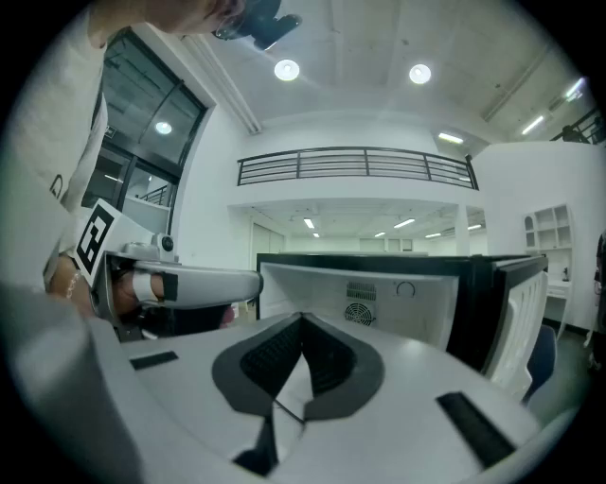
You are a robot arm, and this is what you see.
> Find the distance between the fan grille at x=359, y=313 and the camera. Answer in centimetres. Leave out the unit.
37.2
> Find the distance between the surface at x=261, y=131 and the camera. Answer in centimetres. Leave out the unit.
347.4
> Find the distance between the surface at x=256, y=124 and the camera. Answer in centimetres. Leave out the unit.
323.7
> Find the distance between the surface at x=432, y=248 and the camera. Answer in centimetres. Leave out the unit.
572.9
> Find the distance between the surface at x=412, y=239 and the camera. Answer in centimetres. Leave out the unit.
596.1
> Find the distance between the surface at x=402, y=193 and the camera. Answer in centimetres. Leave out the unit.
249.3
